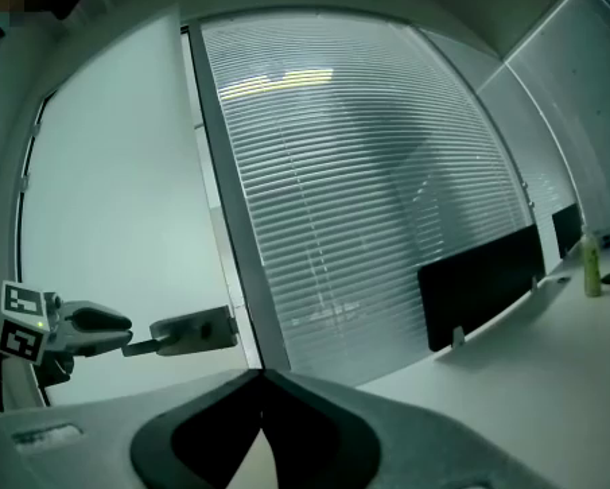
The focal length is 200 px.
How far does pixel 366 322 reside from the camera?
47.7 centimetres

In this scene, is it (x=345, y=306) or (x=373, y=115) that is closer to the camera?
(x=345, y=306)

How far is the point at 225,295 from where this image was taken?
432mm

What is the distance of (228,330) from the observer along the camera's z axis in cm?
28.1

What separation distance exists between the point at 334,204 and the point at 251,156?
25.1 cm

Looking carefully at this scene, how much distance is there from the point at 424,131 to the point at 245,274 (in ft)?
2.491

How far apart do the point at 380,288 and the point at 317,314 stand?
6.86 inches

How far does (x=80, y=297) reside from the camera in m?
0.347

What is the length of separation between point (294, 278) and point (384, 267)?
234mm

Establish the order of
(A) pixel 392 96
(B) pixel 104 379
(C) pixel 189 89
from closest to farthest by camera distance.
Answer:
(B) pixel 104 379 < (C) pixel 189 89 < (A) pixel 392 96

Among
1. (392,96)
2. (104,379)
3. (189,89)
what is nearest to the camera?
(104,379)

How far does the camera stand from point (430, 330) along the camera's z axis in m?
0.464

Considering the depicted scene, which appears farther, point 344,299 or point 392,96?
point 392,96

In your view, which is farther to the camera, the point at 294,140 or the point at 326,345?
the point at 294,140

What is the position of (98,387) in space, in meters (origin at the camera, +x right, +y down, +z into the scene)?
(-0.583, 0.413, 0.309)

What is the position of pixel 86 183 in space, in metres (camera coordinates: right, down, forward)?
(-0.666, -0.218, 0.404)

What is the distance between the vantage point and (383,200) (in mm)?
553

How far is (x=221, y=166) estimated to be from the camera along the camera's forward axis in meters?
0.477

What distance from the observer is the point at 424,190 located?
1.935ft

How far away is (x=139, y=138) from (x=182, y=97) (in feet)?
0.632

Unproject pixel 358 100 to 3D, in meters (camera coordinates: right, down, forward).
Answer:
(0.195, -0.482, 0.621)

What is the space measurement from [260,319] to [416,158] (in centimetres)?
66.4

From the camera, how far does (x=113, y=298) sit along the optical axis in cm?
37.2
